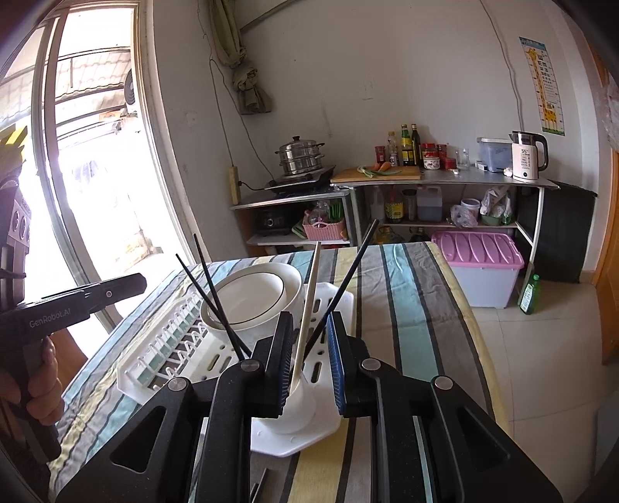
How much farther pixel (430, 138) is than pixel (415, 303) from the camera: 82.7 cm.
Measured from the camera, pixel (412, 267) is 42.5 cm away.
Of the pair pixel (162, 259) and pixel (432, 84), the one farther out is pixel (162, 259).
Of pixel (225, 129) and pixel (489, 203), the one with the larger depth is pixel (225, 129).
